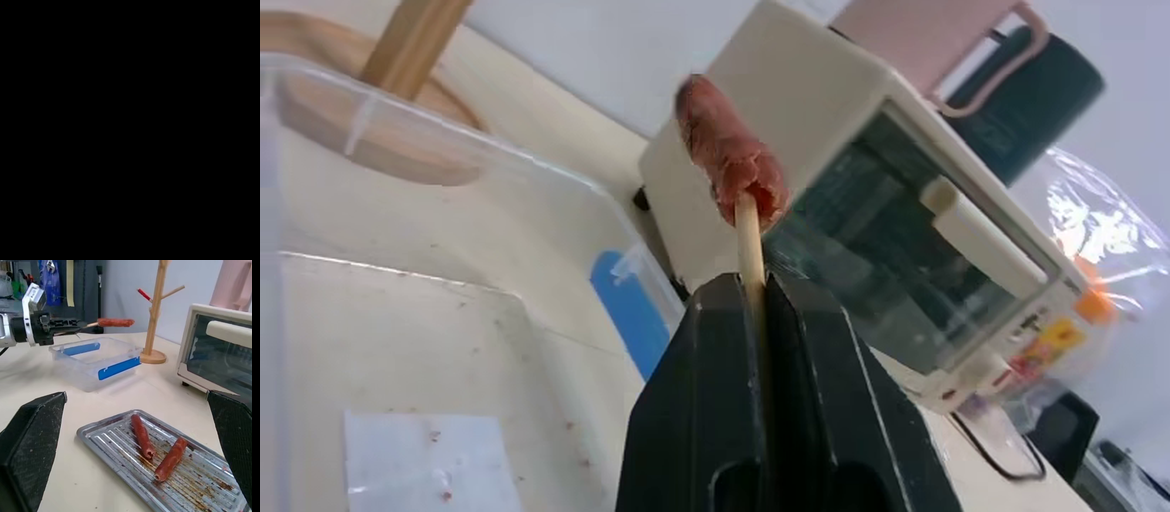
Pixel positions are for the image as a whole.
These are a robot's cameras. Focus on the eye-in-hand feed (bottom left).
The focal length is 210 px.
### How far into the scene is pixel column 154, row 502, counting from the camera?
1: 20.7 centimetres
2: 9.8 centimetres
1: 20.7 centimetres

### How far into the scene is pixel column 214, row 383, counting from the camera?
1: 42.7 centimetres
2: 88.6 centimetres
1: 42.7 centimetres

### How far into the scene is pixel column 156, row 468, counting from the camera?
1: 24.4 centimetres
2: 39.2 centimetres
1: 24.4 centimetres

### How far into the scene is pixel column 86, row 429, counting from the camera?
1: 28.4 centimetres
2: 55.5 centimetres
1: 28.4 centimetres

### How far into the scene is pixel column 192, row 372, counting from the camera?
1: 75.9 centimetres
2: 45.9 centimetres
2: 45.9 centimetres

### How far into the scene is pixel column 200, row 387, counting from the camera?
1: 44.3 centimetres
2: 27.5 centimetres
1: 44.3 centimetres

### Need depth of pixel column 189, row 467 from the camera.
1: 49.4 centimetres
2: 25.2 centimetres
2: 25.2 centimetres

